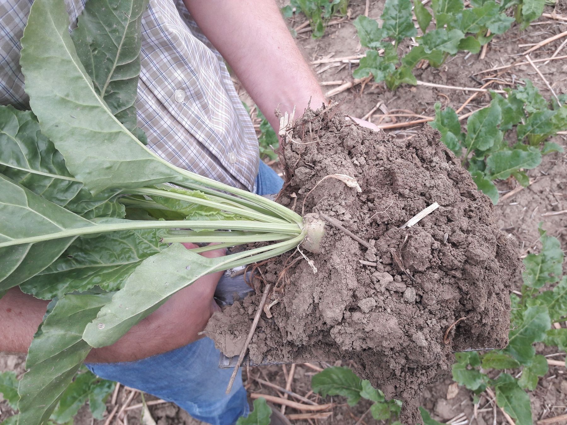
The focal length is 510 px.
From this photo, how wide is the dry plant stem at (249, 337)? Answer in cm. Format: JSON -> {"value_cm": 0.4}
What's the biggest dimension of the dry plant stem at (249, 337)? Answer in cm. Format: JSON -> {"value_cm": 10.0}
Estimate depth: the dry plant stem at (249, 337). Answer in cm. Format: JSON -> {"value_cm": 43.4}
